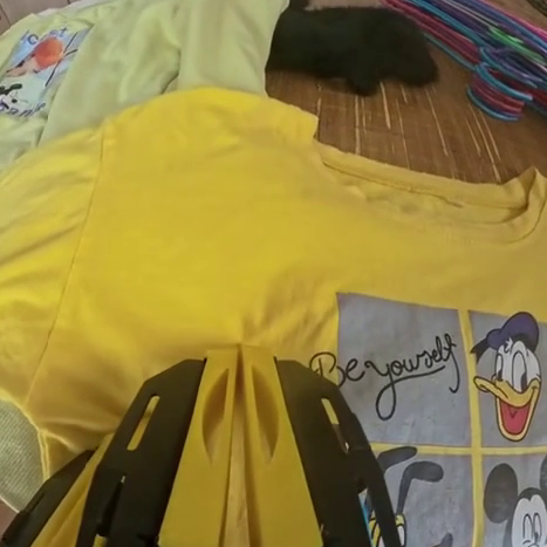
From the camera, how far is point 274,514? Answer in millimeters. Approx. 55 mm
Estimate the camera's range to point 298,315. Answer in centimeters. Approx. 20.9 cm
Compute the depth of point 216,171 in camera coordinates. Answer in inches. Approx. 9.3 in
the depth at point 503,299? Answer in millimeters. Approx. 244 mm
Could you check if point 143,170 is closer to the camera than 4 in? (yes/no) No
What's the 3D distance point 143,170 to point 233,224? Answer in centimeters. Approx. 7.8 cm
